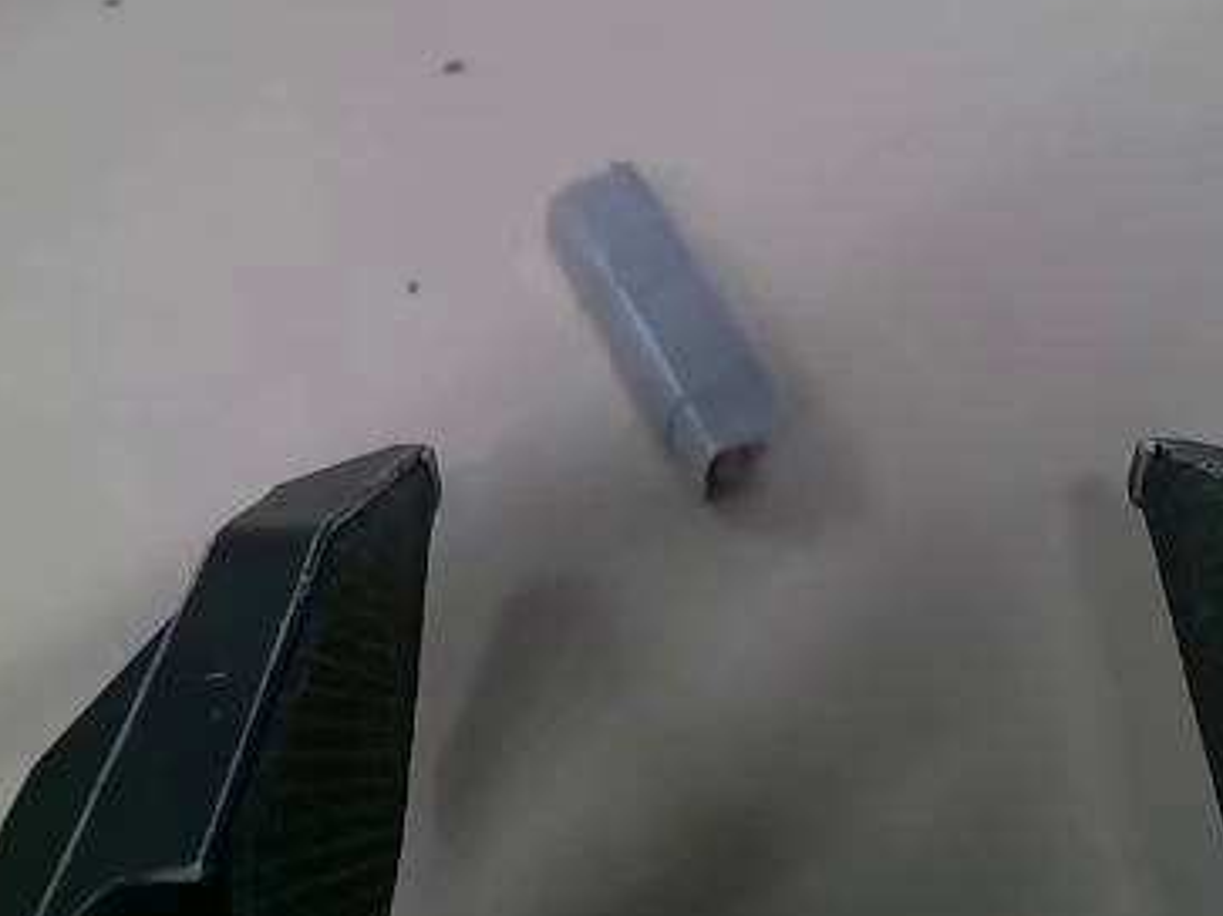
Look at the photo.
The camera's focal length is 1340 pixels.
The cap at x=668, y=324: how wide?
0.5 inches
